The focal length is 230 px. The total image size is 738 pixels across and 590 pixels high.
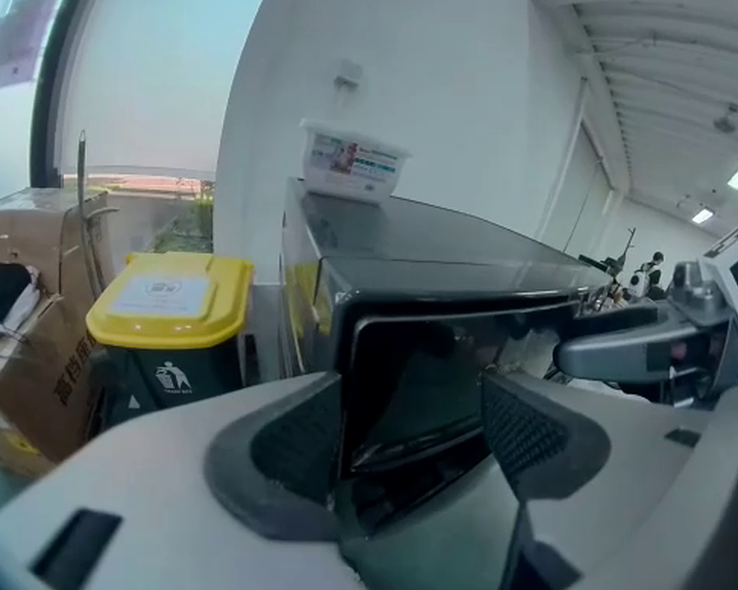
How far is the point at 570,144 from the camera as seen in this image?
125.2 centimetres

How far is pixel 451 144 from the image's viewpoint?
895 mm

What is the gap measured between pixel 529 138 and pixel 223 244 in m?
1.81

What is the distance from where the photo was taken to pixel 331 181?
11.42 inches

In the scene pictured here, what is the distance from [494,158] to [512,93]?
42.4cm

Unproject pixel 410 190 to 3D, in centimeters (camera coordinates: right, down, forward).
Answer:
(18.2, -47.5, 95.0)

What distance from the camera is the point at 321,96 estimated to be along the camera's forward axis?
1.990ft

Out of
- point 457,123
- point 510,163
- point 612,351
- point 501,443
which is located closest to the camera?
point 501,443

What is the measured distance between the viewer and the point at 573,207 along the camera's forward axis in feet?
7.02

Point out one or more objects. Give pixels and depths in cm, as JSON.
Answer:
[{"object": "white tub", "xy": [353, 163], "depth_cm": 28.0}, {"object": "dark glossy panel", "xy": [425, 363], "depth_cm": 10.2}]

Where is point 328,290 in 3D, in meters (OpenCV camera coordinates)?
(-0.017, -0.002, 0.095)

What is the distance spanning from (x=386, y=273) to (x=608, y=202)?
5.84 metres

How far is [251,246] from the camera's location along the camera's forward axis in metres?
0.80

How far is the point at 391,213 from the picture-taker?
0.21m

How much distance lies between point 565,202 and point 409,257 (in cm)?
314.9

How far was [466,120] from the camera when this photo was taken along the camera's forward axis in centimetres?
84.5

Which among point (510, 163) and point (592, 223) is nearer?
point (510, 163)
